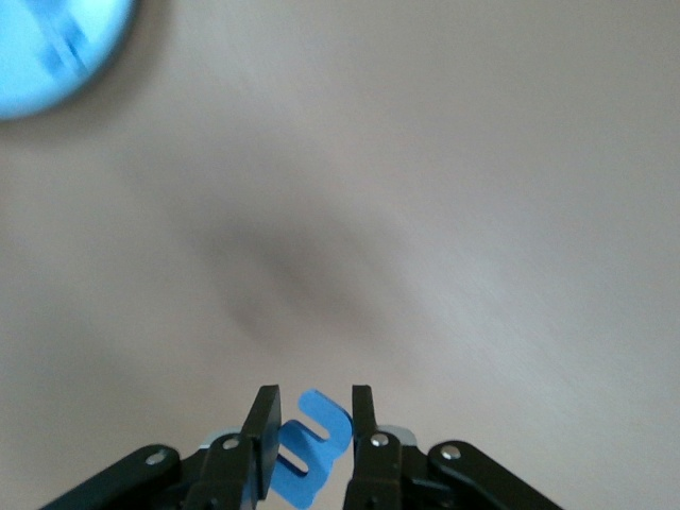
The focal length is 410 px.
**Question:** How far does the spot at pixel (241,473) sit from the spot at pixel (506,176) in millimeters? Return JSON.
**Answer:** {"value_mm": 225}

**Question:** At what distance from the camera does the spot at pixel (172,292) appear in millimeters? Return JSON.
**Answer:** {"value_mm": 273}

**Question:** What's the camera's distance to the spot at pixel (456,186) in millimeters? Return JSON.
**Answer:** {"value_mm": 258}

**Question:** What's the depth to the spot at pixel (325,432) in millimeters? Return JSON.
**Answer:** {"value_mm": 223}

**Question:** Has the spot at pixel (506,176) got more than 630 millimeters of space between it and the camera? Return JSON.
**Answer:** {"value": false}

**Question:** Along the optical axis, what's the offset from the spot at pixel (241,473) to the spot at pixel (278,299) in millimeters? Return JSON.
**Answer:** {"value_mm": 167}

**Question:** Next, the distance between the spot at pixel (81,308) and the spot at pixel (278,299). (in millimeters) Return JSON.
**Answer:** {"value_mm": 138}

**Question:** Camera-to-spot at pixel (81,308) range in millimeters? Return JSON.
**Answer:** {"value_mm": 278}

